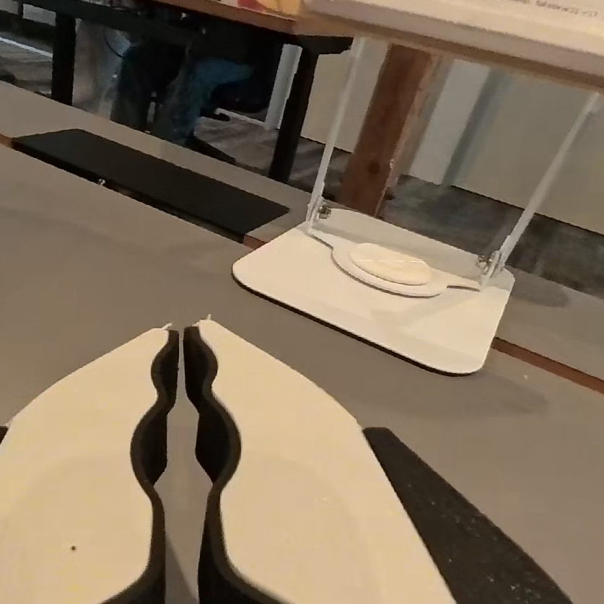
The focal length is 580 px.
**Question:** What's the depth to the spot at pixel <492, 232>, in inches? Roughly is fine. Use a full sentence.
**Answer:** From the viewpoint of this photo, the spot at pixel <492, 232> is 127 in away.

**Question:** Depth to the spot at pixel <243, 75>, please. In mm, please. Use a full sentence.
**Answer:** The distance between the lens and the spot at pixel <243, 75> is 2365 mm.

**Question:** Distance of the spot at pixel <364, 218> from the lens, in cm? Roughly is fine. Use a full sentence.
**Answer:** Looking through the camera, the spot at pixel <364, 218> is about 56 cm away.

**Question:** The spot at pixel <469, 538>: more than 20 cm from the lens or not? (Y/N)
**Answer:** N.

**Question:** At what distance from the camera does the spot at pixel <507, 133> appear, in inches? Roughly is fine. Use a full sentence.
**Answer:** From where the picture was taken, the spot at pixel <507, 133> is about 146 in away.

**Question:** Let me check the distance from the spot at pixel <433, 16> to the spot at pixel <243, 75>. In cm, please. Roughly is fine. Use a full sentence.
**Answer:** The Euclidean distance from the spot at pixel <433, 16> to the spot at pixel <243, 75> measures 214 cm.

